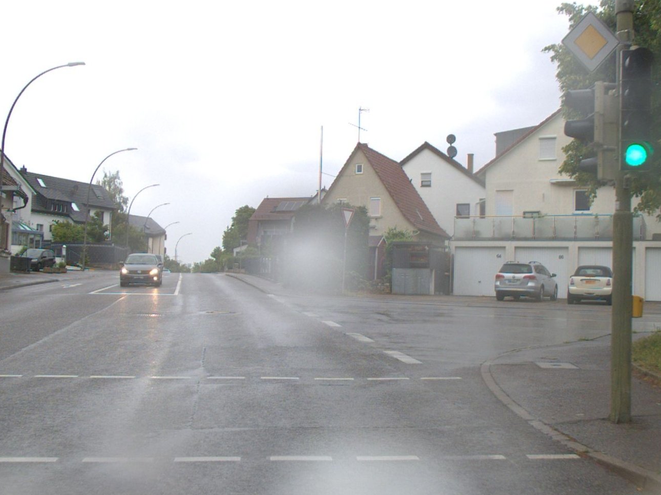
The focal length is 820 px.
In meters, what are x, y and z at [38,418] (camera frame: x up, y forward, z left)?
(-1.53, 7.65, 2.75)

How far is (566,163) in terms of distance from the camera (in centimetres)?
1504

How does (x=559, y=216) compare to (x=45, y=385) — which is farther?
(x=559, y=216)

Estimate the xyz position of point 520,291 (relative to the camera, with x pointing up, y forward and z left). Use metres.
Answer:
(-1.65, 32.16, -7.37)

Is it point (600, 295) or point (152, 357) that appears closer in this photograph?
point (152, 357)

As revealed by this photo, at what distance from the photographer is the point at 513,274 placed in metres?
32.1

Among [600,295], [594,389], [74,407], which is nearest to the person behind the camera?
[74,407]

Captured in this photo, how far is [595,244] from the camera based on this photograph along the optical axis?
36.9 m

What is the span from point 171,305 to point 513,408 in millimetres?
16653

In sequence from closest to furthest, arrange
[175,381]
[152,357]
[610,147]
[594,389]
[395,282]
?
[594,389] < [175,381] < [152,357] < [610,147] < [395,282]

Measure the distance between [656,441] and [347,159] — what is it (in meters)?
56.9

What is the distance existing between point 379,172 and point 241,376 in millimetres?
52288

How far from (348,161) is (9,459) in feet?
187

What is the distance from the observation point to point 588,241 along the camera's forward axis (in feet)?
121

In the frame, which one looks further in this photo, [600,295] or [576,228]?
[576,228]

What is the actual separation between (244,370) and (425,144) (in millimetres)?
63475

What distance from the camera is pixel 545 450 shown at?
6.69 m

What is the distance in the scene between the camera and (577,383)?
393 inches

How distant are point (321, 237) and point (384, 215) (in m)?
24.6

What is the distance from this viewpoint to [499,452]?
669cm

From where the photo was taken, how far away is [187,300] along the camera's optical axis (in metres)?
26.7

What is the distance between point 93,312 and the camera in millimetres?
20772

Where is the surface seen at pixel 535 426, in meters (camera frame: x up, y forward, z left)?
(-1.59, 7.71, -1.91)
